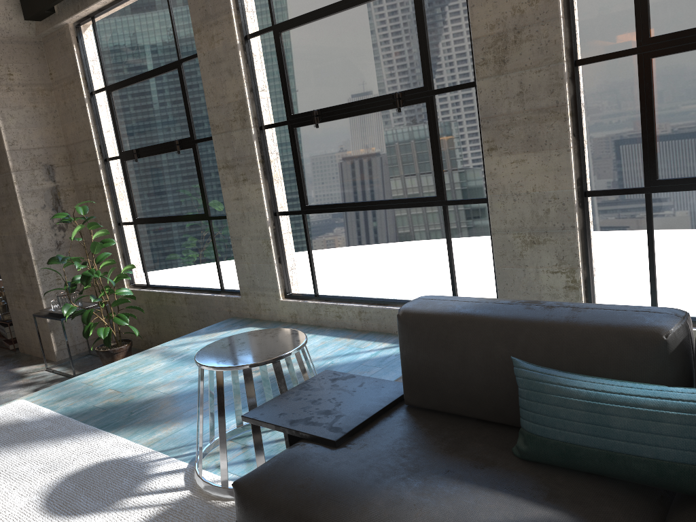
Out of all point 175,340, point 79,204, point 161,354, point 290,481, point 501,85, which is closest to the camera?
point 290,481

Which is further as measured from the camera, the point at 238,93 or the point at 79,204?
the point at 79,204

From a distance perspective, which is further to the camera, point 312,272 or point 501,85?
point 312,272

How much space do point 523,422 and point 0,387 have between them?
5440 mm

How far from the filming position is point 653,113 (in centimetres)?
269

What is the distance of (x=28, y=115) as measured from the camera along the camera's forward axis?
582 centimetres

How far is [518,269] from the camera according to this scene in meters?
3.21

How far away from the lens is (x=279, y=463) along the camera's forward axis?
164 centimetres

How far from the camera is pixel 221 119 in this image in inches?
176

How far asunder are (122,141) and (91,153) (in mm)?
484

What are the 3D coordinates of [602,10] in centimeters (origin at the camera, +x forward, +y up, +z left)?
(274, 114, -116)

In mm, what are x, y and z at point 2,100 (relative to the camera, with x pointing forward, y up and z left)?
(5647, 1500, 3238)

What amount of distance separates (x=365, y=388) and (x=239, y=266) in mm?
2874

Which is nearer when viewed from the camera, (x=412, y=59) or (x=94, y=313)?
(x=412, y=59)

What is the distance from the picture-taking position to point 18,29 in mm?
5721

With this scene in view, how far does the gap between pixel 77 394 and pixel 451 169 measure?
2572 mm

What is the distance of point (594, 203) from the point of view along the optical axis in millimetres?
2957

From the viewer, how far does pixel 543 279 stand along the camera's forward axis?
3.14 metres

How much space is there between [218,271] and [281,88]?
1.68 metres

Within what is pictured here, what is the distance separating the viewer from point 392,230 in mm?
3786

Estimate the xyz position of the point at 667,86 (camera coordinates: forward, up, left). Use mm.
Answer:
(2644, 765, -1400)

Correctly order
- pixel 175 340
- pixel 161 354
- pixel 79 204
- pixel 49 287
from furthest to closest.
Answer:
pixel 49 287
pixel 79 204
pixel 175 340
pixel 161 354

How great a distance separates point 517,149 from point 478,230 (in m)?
0.53
